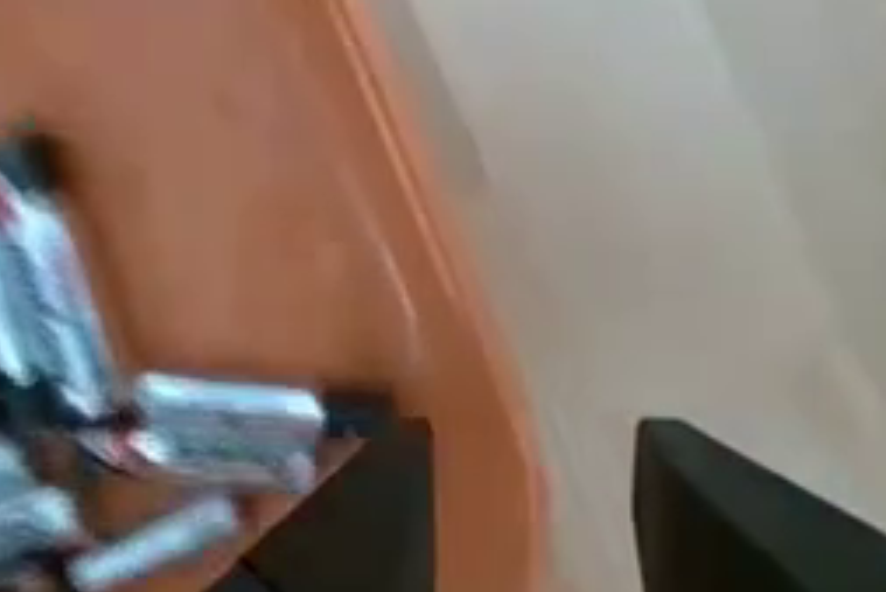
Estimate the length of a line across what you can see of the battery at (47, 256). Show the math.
Physical size ~ 5.2 cm
Endpoints: (14, 133), (91, 421)
Size in pixels = sqrt((91 - 14)**2 + (421 - 133)**2) = 298 px
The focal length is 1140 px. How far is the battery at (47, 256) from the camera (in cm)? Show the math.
Distance from the camera = focal length * physical size / size in pixels = 1140 * 5.2 / 298 = 19.9 cm
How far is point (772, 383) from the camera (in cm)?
19.7
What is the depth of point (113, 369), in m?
0.202
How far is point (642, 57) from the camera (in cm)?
19.2
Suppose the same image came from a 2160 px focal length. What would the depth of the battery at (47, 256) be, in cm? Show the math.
Distance from the camera = focal length * physical size / size in pixels = 2160 * 5.2 / 298 = 37.7 cm
